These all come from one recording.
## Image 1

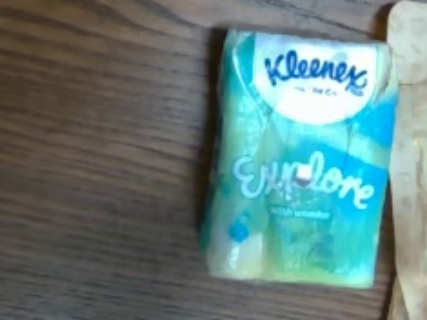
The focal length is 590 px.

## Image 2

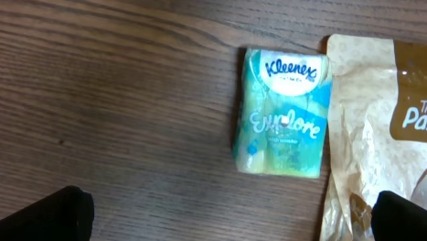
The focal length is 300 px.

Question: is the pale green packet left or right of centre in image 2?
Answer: right

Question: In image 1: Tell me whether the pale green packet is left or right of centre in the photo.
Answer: right

